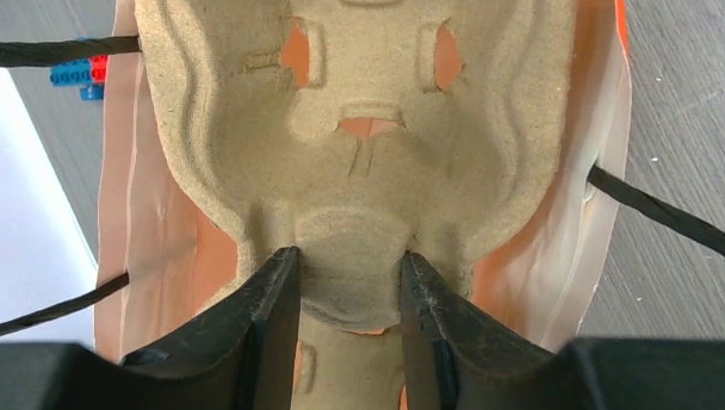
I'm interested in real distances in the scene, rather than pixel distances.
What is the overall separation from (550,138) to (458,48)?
43mm

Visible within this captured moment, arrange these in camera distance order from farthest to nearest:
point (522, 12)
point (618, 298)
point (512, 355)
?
point (618, 298) > point (522, 12) > point (512, 355)

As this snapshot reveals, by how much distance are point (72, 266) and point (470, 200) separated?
613mm

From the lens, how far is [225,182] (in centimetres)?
14.3

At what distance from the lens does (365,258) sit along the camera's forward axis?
0.467 feet

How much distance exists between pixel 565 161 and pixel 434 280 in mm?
51

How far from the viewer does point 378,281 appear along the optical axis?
0.144 m

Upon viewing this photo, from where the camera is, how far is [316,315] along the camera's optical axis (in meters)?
0.154

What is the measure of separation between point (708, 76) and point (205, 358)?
1.120 feet

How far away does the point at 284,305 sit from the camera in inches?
4.59

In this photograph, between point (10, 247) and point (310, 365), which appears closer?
point (310, 365)

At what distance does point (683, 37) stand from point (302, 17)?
10.32 inches

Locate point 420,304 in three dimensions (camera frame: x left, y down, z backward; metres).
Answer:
(-0.011, 0.020, -0.102)

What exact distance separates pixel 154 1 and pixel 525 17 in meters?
0.089

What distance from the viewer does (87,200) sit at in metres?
0.594

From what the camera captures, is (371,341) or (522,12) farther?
(371,341)

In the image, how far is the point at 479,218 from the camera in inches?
5.44

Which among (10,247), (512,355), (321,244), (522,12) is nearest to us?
(512,355)

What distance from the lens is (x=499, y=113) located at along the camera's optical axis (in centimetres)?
12.9

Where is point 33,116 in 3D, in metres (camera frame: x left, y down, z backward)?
(0.395, -0.107, -0.608)

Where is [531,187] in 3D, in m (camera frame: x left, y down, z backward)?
(-0.043, -0.004, -0.131)

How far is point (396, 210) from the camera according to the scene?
0.144 metres
